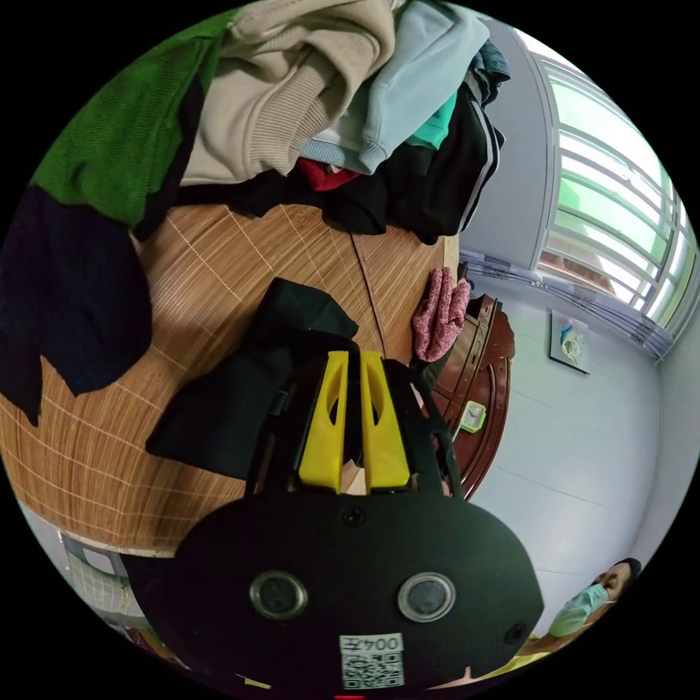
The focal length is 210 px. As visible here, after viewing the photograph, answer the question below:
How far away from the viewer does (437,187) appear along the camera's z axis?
0.996 feet

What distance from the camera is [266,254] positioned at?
0.821ft

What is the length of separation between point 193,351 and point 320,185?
0.255m

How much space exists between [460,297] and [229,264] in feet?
2.780

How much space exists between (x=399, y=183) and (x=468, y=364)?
1.440 m

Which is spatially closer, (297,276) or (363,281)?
(297,276)

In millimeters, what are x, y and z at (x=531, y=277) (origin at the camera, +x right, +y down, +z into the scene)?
(2044, -926, 1724)

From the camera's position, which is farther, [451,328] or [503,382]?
[503,382]

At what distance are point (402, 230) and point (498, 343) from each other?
160.6 centimetres

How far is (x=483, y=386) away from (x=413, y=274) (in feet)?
4.015

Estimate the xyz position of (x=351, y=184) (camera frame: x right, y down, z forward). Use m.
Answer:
(-0.001, -0.243, 0.228)

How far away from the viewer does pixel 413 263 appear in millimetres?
623

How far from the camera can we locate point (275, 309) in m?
0.278

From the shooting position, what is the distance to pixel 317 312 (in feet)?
1.105

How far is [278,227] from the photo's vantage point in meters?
0.244

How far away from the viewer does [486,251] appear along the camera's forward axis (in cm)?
184.6

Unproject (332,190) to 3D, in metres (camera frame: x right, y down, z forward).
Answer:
(-0.030, -0.241, 0.239)

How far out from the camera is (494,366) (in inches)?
59.02

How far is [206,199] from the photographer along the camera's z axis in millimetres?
152

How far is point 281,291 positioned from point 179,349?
15.9 cm

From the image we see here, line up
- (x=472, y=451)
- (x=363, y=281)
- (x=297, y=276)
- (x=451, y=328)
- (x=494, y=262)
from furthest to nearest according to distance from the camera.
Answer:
(x=494, y=262) > (x=472, y=451) > (x=451, y=328) > (x=363, y=281) > (x=297, y=276)

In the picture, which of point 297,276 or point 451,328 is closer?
point 297,276

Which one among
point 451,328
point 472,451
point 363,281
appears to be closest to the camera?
point 363,281
